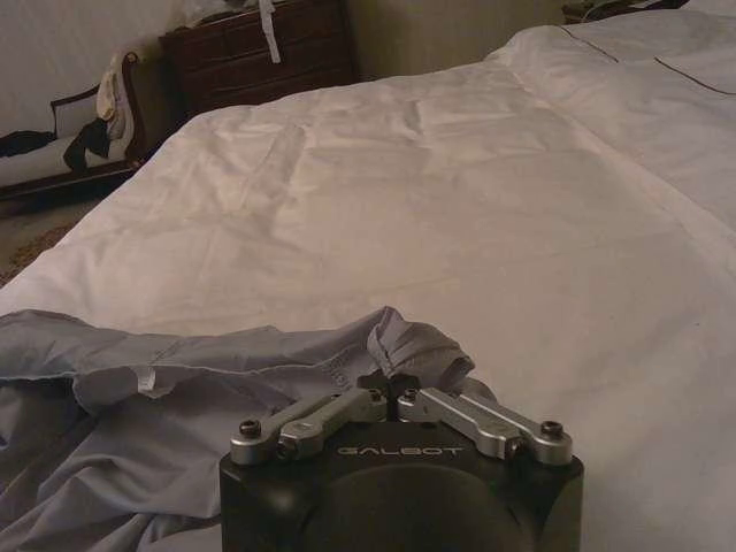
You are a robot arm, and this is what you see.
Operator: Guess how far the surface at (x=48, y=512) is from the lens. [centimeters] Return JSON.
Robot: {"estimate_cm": 33.2}
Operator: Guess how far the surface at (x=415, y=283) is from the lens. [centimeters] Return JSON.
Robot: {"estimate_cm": 53.3}
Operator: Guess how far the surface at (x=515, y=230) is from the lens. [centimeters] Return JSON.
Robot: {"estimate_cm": 57.0}
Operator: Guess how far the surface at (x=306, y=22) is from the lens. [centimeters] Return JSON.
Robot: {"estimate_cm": 272.5}
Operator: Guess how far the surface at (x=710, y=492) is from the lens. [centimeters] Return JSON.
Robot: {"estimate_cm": 28.4}
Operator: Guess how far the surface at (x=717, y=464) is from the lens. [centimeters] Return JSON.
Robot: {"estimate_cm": 29.6}
